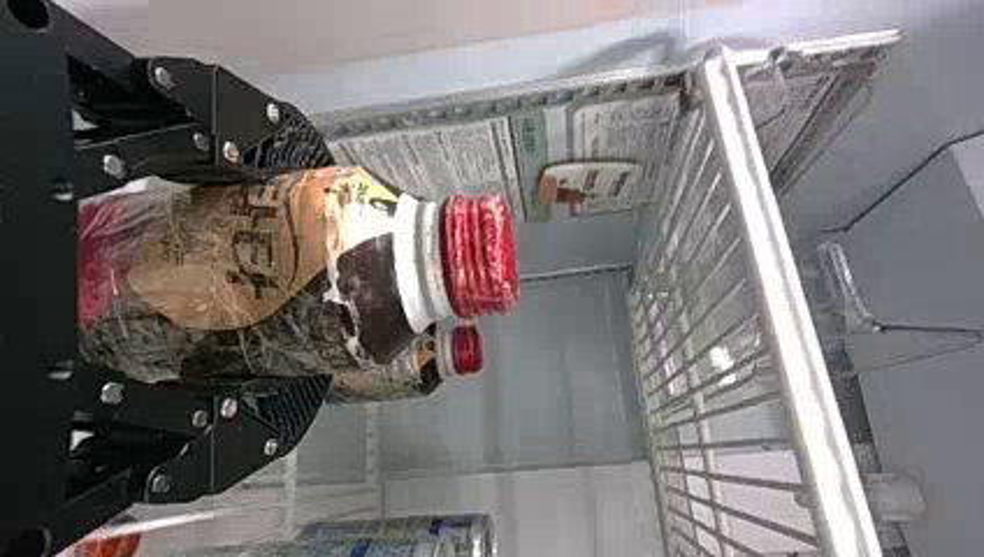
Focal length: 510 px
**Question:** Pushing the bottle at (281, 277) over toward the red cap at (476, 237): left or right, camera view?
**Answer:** right

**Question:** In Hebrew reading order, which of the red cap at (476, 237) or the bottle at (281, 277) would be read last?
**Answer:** the bottle

